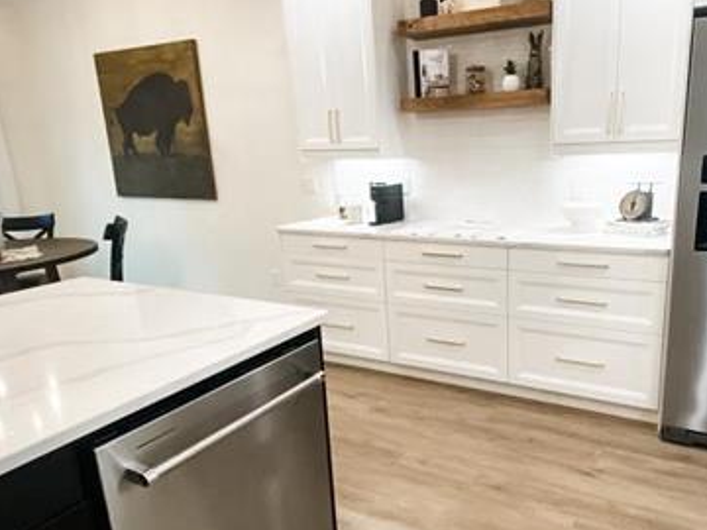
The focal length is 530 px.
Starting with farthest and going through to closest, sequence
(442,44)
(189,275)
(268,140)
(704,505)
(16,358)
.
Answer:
1. (189,275)
2. (268,140)
3. (442,44)
4. (704,505)
5. (16,358)

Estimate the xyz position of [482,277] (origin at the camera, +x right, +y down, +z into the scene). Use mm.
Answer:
(720, 71, 2848)

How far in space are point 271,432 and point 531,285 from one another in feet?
5.51

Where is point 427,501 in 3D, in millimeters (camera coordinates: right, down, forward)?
(321, 984, 2197)

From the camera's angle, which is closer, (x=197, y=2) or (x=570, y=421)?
(x=570, y=421)

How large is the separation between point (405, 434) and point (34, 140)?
16.7 ft

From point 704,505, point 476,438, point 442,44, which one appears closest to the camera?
point 704,505

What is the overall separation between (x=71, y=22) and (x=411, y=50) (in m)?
3.54

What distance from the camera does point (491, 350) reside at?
2908 mm

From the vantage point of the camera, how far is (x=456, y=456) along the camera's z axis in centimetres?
248

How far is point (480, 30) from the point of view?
10.1 feet

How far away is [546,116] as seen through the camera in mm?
2968

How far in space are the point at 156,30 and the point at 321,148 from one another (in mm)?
2144

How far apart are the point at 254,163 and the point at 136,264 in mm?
1865

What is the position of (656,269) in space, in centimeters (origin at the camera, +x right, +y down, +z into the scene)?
(142, 2, 230)

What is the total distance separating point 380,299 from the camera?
3281 millimetres

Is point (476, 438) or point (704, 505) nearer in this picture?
point (704, 505)

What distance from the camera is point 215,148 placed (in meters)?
4.62

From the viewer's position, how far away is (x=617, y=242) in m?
2.46

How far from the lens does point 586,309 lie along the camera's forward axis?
100 inches

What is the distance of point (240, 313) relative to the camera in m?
1.68

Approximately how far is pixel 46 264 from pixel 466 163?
8.71 ft
